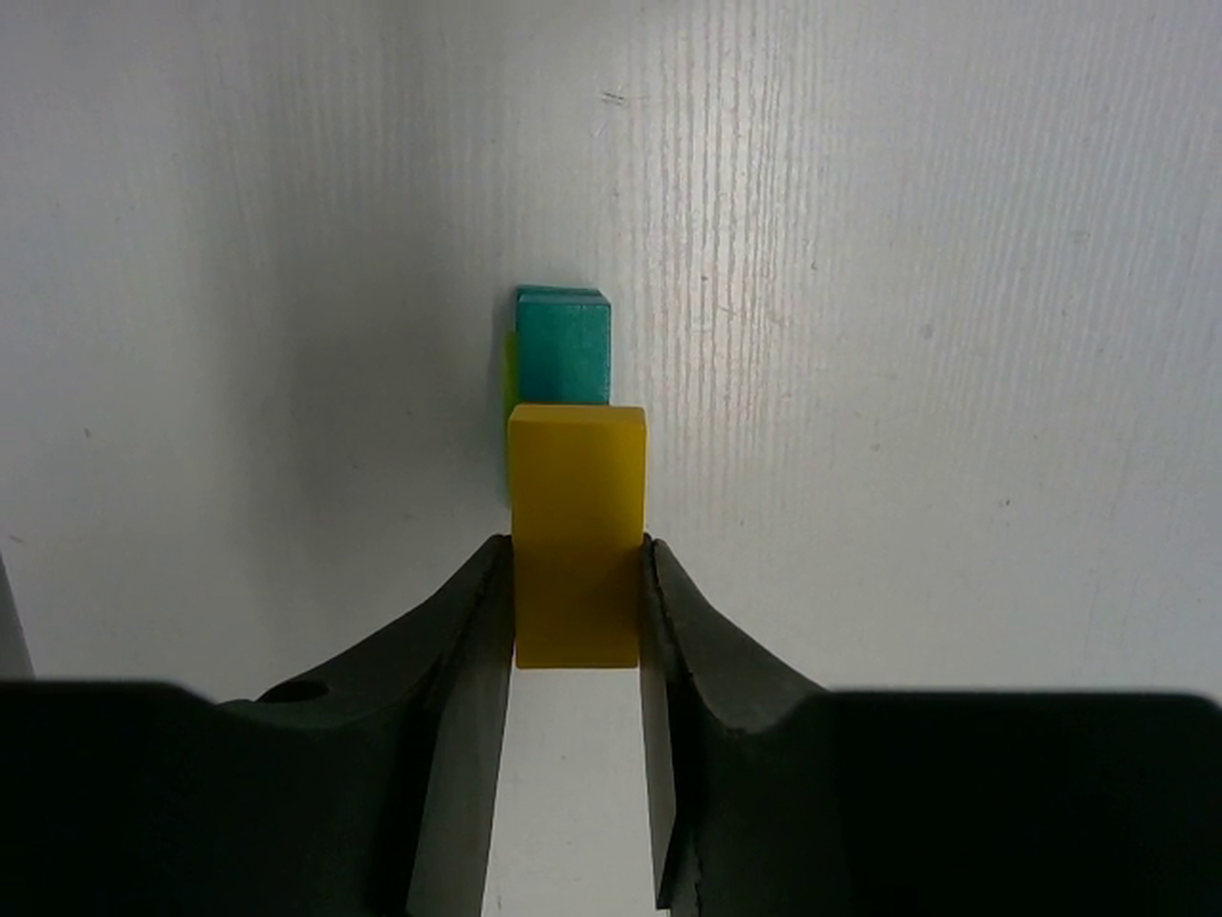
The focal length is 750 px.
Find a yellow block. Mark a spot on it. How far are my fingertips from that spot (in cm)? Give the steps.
Where the fingertips would meet: pixel (580, 553), depth ≈ 14.9 cm
Yellow block: pixel (575, 453), depth ≈ 13.8 cm
Ahead = object depth - fingertip depth = 13.8 - 14.9 = -1.1 cm
Right of the fingertips ≈ 0.0 cm
Down from the fingertips ≈ -2.0 cm
Total distance = √(ahead² + right² + down²) = √((-1.1)² + 0.0² + (-2.0)²) = 2.3 cm
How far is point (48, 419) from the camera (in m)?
0.230
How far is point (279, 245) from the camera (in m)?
0.219
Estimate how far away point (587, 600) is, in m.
0.148
